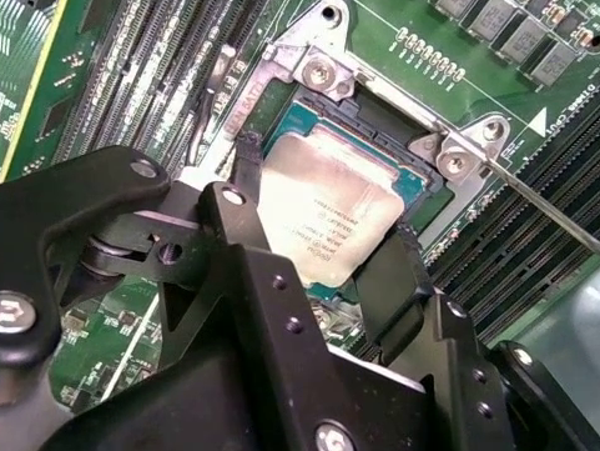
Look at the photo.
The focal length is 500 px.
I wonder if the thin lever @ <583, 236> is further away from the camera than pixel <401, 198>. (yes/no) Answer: no
